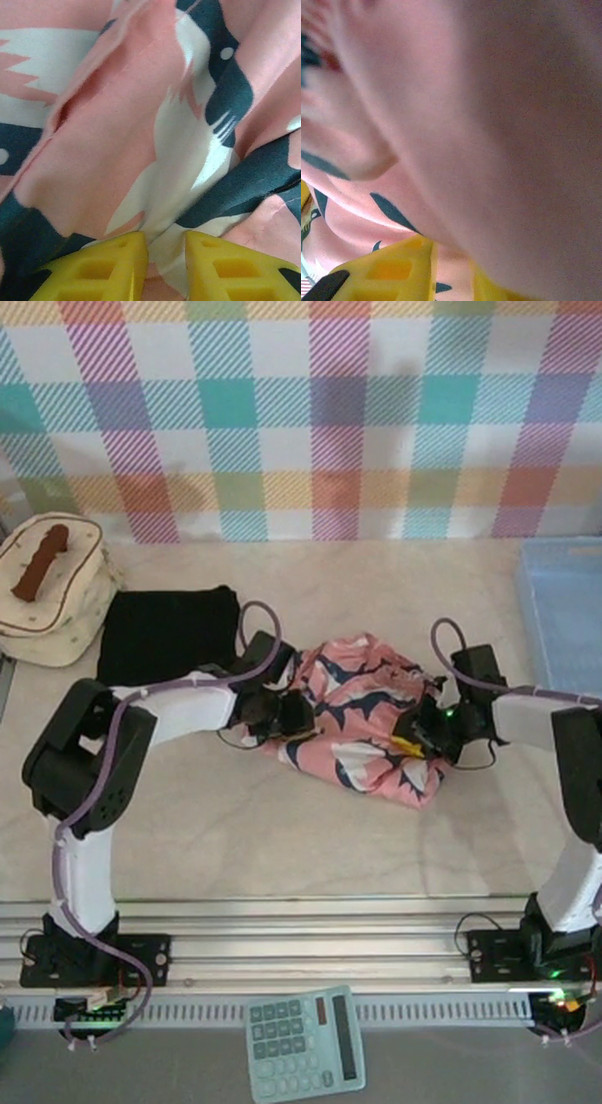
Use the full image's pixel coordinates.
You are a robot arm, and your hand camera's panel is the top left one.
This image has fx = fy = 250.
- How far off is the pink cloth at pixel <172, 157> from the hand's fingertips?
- 37 mm
